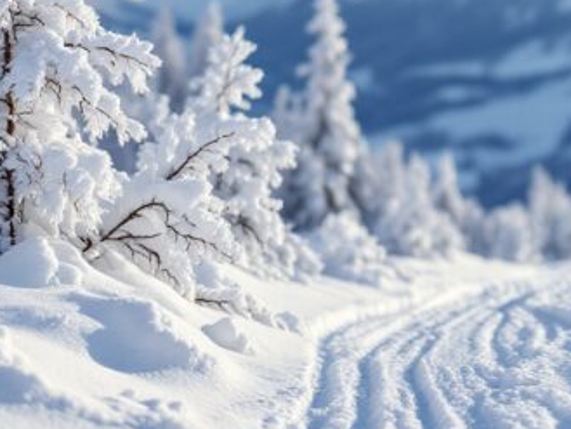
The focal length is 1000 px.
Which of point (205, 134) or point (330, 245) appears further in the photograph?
point (330, 245)

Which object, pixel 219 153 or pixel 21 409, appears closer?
pixel 21 409

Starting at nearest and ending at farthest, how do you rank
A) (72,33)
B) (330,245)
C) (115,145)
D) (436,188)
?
1. (72,33)
2. (330,245)
3. (115,145)
4. (436,188)

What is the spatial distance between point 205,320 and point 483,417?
146 inches

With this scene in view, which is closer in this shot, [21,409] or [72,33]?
[21,409]

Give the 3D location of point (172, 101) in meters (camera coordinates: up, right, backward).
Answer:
(5.38, -5.32, -48.09)

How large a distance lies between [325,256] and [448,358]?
10387 millimetres

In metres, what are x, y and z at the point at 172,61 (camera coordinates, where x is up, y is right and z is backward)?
(7.49, -5.48, -49.39)

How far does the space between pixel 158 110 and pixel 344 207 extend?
395 inches

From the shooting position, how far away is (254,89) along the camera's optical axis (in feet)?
47.8

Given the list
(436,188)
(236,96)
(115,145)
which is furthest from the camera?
(436,188)

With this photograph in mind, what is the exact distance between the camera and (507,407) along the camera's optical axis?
815 centimetres

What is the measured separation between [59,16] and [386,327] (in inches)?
275

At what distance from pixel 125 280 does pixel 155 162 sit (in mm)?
1624

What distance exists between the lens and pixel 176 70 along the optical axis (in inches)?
1938

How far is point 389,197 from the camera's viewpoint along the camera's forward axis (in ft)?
173

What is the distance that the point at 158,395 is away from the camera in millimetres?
7605

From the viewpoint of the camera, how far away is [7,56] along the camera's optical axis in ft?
32.6

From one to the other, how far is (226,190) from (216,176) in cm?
34

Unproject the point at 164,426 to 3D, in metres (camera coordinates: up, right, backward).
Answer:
(-1.38, -0.78, -6.75)

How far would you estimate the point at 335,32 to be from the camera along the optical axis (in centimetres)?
3238

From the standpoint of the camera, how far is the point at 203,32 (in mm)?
47936

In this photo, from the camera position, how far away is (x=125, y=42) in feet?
32.4
